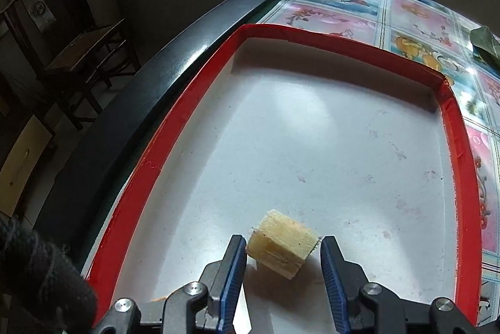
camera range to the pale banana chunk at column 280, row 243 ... 10.9cm.
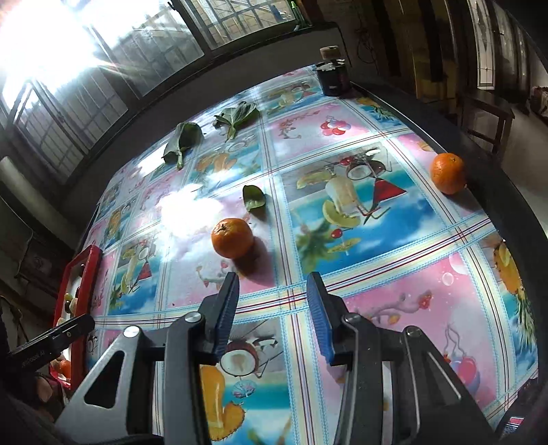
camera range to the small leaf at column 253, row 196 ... 22.7cm.
